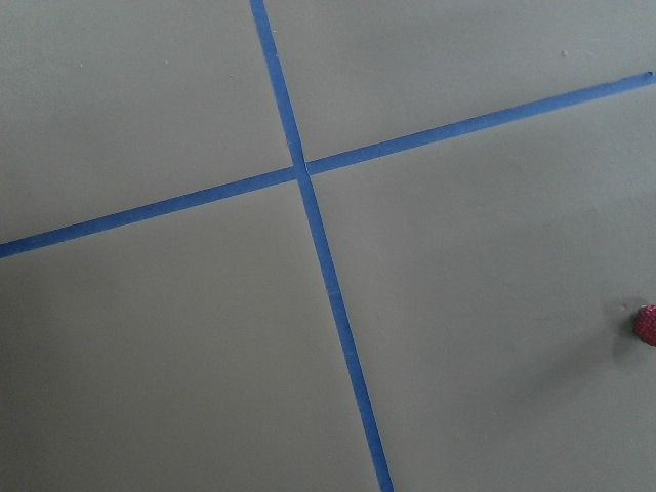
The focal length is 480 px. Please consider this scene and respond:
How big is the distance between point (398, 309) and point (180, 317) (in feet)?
0.524

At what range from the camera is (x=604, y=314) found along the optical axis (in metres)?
0.353

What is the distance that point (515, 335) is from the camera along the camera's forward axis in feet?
1.160

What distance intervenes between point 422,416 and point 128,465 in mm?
222

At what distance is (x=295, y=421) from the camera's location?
0.355 m

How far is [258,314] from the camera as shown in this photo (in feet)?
1.150

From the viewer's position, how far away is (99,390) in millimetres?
352

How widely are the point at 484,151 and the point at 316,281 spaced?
0.155m

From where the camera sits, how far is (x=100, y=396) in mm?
352

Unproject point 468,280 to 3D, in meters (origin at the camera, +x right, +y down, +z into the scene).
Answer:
(0.103, 0.023, 0.351)

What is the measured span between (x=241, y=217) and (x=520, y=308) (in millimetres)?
216

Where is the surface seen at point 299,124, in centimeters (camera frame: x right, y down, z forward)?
(-2.1, -9.0, 34.5)

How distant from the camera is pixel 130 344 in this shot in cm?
35.1

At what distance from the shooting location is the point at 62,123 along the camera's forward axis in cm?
34.4

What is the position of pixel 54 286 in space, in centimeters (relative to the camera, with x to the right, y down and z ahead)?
(-20.0, 2.8, 34.9)

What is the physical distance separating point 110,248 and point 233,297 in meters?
0.096

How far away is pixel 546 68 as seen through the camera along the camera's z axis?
345 millimetres

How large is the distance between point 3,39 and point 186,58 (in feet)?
0.436
